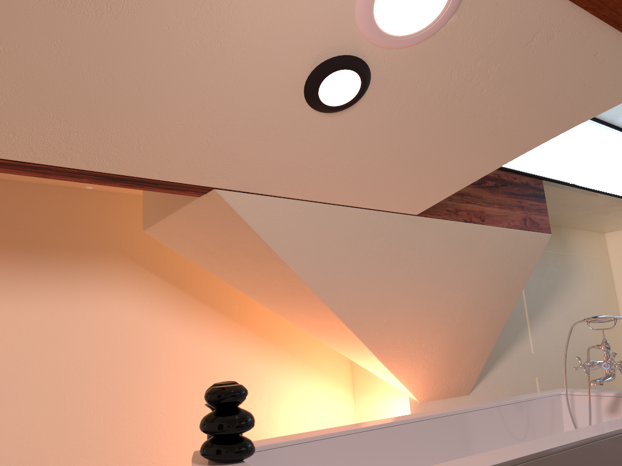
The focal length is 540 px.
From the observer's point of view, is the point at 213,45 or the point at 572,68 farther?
the point at 572,68

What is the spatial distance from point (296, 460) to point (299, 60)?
130 cm

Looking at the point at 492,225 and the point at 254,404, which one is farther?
the point at 254,404

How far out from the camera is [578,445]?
1.50m

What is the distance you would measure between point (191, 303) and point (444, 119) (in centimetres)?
190

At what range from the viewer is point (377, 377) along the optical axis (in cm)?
370

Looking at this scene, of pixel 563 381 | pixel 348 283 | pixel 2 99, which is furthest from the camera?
pixel 563 381

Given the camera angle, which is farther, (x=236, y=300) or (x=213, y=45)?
(x=236, y=300)

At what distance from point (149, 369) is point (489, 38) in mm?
2413

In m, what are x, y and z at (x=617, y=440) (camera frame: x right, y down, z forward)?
(0.93, 0.56, 1.62)

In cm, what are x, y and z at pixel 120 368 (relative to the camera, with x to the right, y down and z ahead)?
(-106, 63, 298)

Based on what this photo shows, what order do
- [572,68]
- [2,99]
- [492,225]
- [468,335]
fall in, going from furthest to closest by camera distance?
1. [468,335]
2. [492,225]
3. [572,68]
4. [2,99]

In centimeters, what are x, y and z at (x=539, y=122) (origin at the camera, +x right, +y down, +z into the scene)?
(102, -59, 239)

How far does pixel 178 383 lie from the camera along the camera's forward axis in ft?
10.4

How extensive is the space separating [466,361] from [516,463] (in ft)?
7.49

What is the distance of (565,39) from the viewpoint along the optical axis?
2.02m

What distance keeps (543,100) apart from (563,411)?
154 centimetres

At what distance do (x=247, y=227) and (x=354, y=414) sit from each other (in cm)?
218

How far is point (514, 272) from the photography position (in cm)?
333

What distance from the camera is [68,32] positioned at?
4.61 feet

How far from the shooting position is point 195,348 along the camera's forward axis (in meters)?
3.26

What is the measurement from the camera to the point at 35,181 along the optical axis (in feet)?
9.54

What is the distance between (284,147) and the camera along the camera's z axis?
1.98 meters
